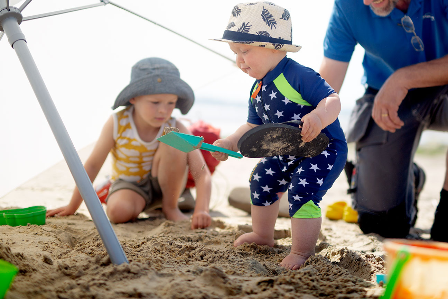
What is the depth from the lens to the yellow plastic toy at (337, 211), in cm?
317.0
